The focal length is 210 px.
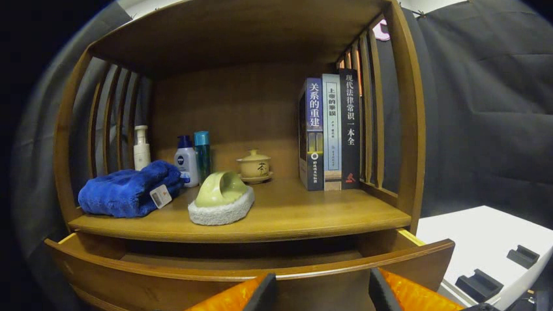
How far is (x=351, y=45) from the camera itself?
0.441 meters

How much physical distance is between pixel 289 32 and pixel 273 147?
0.353m

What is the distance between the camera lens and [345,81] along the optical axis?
396 mm

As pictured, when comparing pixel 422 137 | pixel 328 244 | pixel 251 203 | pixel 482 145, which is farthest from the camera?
pixel 482 145

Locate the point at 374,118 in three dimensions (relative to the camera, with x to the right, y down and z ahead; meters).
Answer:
(0.163, -0.079, 0.334)

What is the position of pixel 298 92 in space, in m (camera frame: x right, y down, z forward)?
(0.057, -0.212, 0.594)

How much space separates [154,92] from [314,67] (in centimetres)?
50.5

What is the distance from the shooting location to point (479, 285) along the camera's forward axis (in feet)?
0.465

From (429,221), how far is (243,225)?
541mm

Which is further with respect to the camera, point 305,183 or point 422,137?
point 305,183

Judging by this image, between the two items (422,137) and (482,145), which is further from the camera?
(482,145)

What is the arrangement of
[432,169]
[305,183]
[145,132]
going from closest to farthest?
[305,183] → [145,132] → [432,169]

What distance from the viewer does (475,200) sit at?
0.723 metres

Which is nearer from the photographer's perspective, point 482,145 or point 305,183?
point 305,183

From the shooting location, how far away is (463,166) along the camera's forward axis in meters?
0.814

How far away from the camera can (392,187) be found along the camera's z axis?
983 millimetres

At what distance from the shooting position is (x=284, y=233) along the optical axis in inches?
8.51

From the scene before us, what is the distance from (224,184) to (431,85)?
129.2cm

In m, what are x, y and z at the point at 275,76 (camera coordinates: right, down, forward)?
(-0.013, -0.268, 0.593)

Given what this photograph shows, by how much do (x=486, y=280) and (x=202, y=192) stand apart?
0.451 m

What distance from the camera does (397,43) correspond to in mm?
234

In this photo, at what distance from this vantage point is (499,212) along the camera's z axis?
0.433 meters

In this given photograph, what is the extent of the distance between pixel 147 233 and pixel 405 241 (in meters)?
0.320
